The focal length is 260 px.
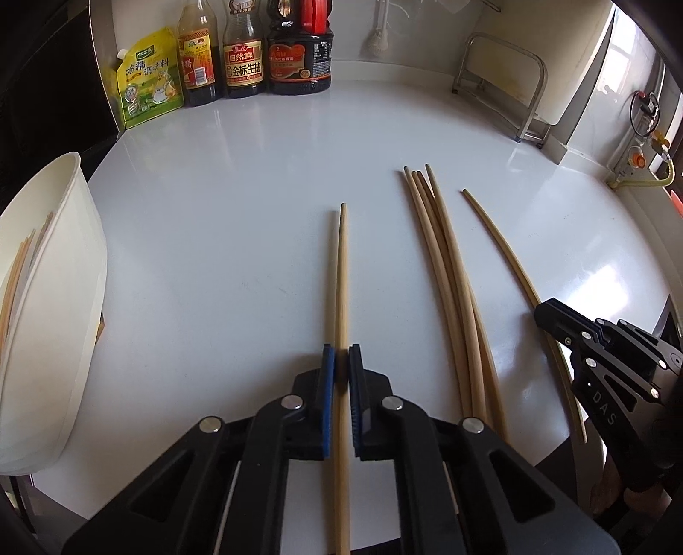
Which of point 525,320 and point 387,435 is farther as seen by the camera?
point 525,320

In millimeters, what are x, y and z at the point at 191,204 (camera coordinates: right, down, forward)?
(-124, -68, 183)

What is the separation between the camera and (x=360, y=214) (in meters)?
0.185

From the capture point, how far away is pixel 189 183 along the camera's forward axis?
197mm

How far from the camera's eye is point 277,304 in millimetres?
145

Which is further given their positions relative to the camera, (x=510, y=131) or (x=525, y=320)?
(x=510, y=131)

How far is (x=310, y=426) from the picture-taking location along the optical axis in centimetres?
7.2

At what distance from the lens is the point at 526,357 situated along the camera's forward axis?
136 mm

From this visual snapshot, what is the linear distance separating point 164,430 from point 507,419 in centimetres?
19.3

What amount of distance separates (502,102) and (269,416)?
2.018 feet

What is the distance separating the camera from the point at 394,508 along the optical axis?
0.093 m

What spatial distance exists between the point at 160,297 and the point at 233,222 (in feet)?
0.246

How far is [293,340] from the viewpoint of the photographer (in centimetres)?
13.5

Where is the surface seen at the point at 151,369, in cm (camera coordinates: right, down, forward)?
(-11.0, 4.8, 11.7)

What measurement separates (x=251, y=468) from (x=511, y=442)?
143 mm

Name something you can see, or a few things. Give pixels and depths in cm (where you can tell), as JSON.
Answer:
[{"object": "chopstick", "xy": [342, 278], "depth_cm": 15.1}, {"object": "tub", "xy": [64, 278]}, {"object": "bottle", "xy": [243, 51]}, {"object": "counter", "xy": [256, 171], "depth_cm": 20.6}]

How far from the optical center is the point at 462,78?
383 mm

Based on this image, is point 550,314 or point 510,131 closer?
point 550,314
